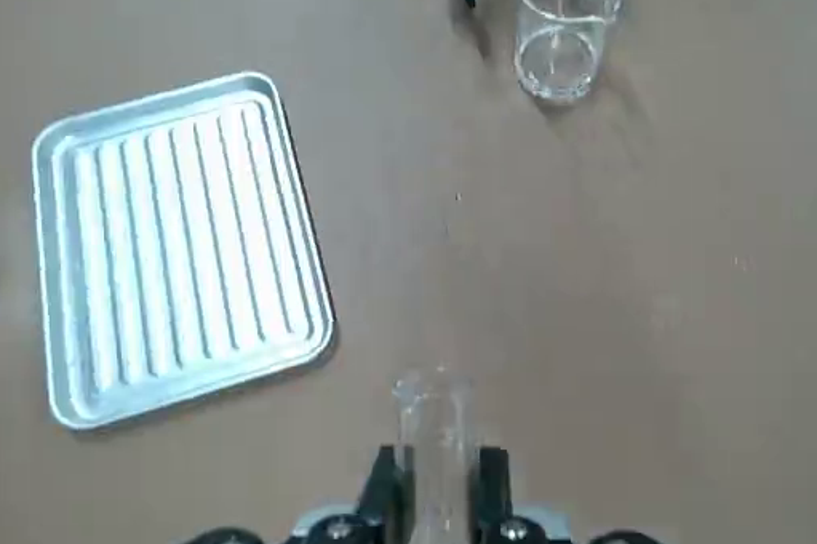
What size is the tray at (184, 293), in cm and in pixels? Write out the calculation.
Real span ≈ 20.1 cm
Opposite edges: (42, 282), (309, 214)
Apparent span = √((309 − 42)² + (282 − 214)²) = 276 px
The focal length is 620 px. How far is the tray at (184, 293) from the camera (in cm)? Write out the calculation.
Depth = focal length × real span / apparent span = 620 × 20.1 / 276 = 45.2 cm
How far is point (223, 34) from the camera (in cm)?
54.2
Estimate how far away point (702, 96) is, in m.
0.515
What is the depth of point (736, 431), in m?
0.419
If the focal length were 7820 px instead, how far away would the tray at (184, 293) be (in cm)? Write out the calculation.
Depth = focal length × real span / apparent span = 7820 × 20.1 / 276 = 569.5 cm
